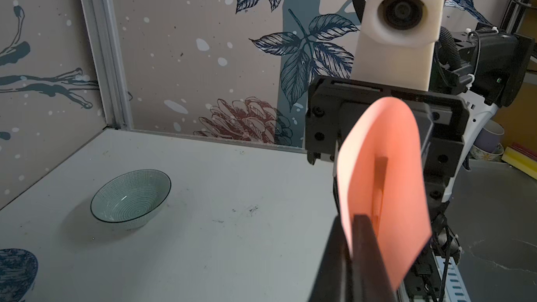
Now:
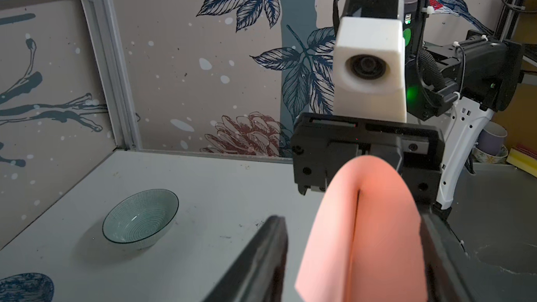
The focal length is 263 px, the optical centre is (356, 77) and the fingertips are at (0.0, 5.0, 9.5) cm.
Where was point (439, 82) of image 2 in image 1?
[455, 61]
